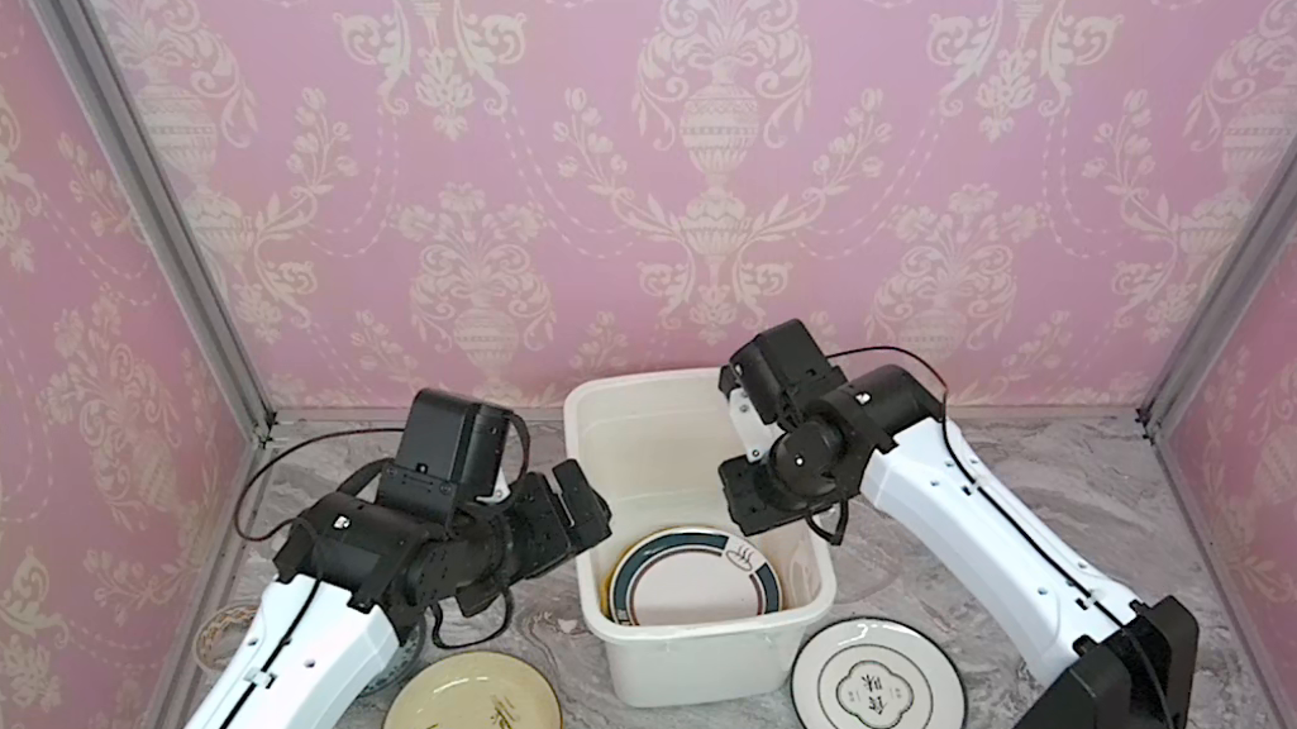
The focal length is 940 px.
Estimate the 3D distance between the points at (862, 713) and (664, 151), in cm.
61.7
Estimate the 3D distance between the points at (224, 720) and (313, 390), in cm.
87.6
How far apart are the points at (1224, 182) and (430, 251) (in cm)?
87.5
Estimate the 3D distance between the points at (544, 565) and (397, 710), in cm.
36.4
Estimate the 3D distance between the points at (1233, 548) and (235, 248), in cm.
122.9
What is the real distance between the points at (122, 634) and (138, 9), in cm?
60.7
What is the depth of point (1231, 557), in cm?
113.4
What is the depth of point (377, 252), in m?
1.079
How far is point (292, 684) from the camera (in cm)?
46.3
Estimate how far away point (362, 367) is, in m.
1.222
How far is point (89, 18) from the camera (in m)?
0.870
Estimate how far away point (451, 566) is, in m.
0.549
